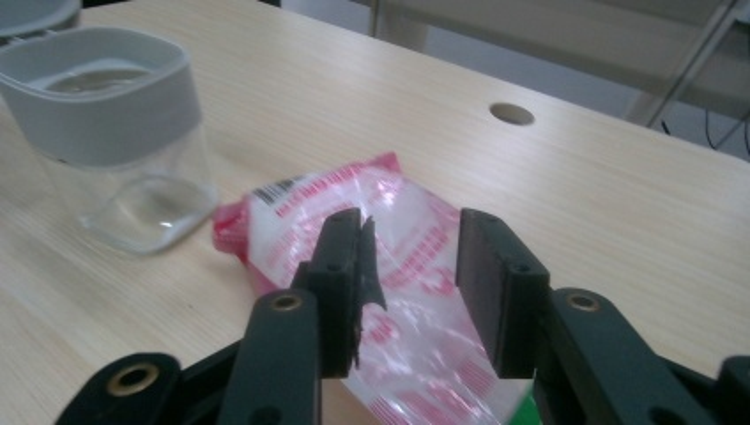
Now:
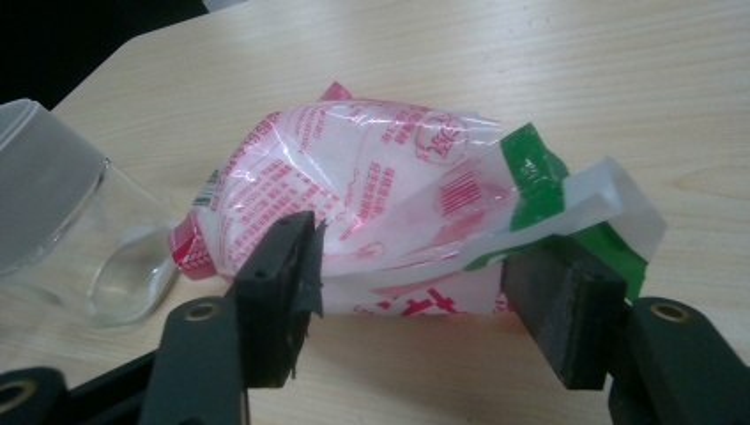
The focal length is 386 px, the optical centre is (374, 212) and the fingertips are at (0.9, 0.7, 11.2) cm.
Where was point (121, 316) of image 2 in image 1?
[121, 240]
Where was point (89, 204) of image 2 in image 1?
[172, 145]
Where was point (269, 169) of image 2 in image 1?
[340, 206]
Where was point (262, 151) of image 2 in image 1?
[340, 191]
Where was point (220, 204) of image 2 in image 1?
[289, 215]
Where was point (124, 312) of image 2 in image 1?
[126, 239]
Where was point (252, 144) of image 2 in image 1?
[333, 182]
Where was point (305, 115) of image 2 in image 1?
[384, 179]
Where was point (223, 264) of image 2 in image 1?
[270, 264]
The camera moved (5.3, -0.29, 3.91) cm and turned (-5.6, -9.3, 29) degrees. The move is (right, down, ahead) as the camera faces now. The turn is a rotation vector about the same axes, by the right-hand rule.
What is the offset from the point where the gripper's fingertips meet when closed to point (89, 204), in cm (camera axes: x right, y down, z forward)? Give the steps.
In image 1: (172, 145)
Lens distortion: small
Without the rotation = (172, 145) rotated by (5.6, 9.3, -29) degrees = (227, 199)
Parallax in x = 227 - 89 = 138 px
Pixels from centre = 227 - 374 = -147 px
Depth = (focal length * move right - pixels from centre * move ahead) / parallax = (386 * 5.3 - (-147) * 3.91) / 138 = (2045.8 - (-574.77)) / 138 = 2620.57 / 138 = 19.0 cm
Right of the camera ~ -14.2 cm
Down from the camera ~ -0.4 cm
From the fingertips = (right, down, depth) - fingertips = (-14.2, -0.4, 19.0) - (0.9, 0.7, 11.2) = (-15.1, -1.1, 7.8) cm
Between the fingers? no
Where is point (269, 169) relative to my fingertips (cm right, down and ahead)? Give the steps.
In image 1: (340, 206)
Lens distortion: small
Without the rotation = (340, 206) rotated by (5.6, 9.3, -29) degrees = (392, 171)
Parallax in x = 392 - 269 = 123 px
Pixels from centre = 392 - 374 = 18 px
Depth = (focal length * move right - pixels from centre * move ahead) / parallax = (386 * 5.3 - 18 * 3.91) / 123 = (2045.8 - 70.38) / 123 = 1975.42 / 123 = 16.1 cm
Right of the camera = (x - centre x) * depth / focal length = (269 - 374) * 16.1 / 386 = -4.4 cm
Down from the camera = (y - centre y) * depth / focal length = (169 - 212) * 16.1 / 386 = -1.8 cm
From the fingertips = (right, down, depth) - fingertips = (-4.4, -1.8, 16.1) - (0.9, 0.7, 11.2) = (-5.3, -2.5, 4.9) cm
Between the fingers? no
